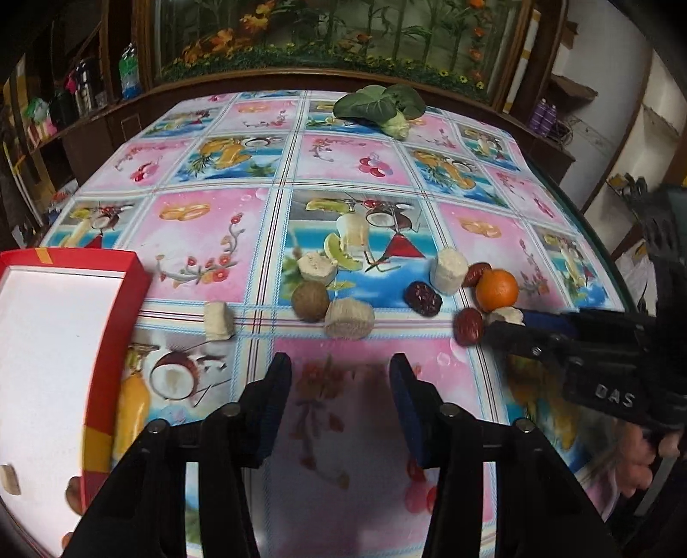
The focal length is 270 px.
Moving leftward in the image from the small round brown-green fruit at (308, 299), is the gripper heading away from or toward the brown round fruit at (468, 326)?
(A) toward (B) away from
=> (B) away from
Pushing the small round brown-green fruit at (308, 299) over toward the brown round fruit at (468, 326): right or left, camera view?
(A) right (B) left
=> (A) right
